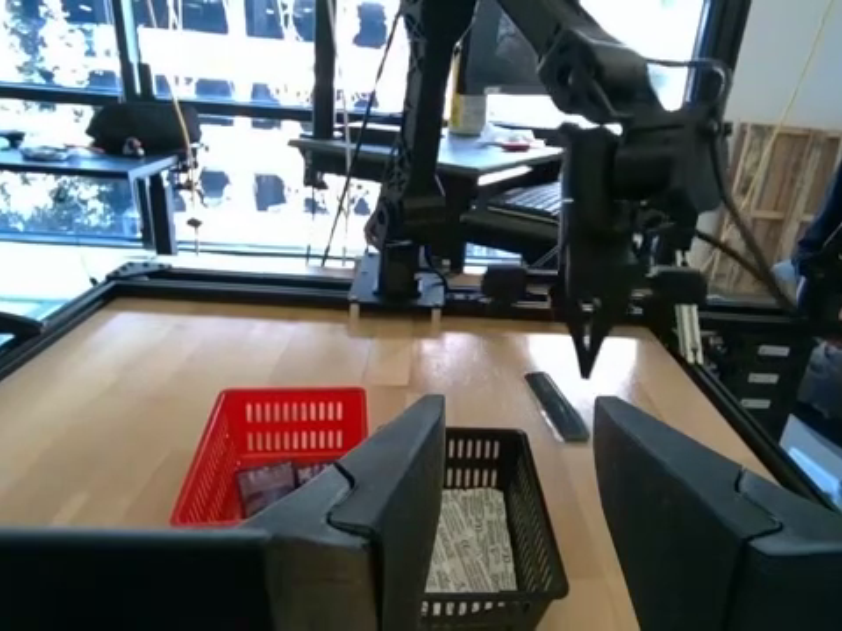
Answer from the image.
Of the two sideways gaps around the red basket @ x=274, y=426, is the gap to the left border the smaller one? yes
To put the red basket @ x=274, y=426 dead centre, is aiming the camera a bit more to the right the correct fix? no
